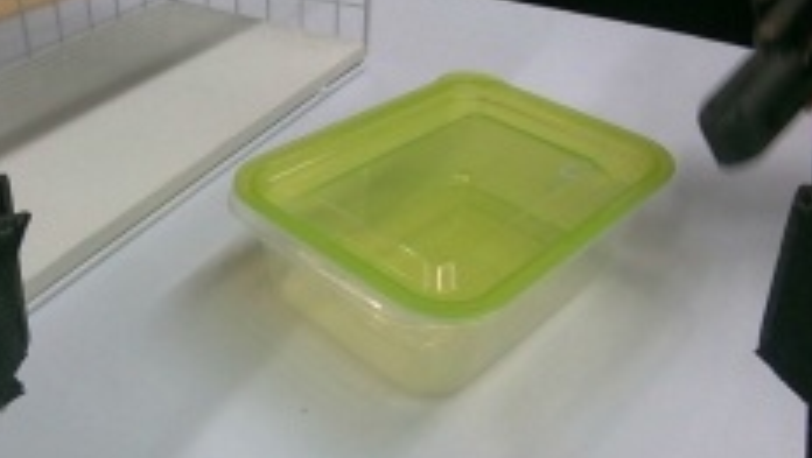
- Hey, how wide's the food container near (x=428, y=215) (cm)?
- approximately 11.4 centimeters
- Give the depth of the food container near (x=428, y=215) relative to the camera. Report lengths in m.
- approximately 0.342 meters
